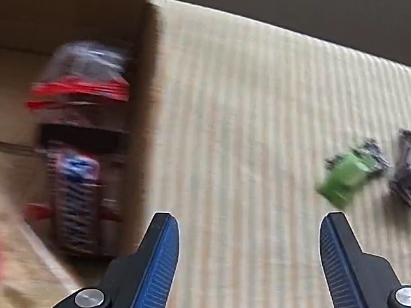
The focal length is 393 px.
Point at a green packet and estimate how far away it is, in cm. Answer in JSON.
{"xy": [346, 177], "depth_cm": 26.7}
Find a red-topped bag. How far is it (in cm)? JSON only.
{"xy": [84, 80], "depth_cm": 19.6}
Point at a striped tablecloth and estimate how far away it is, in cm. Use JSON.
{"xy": [270, 106], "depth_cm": 29.4}
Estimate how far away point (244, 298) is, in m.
0.21
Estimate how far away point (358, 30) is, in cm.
82.3
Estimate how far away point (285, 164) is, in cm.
26.9
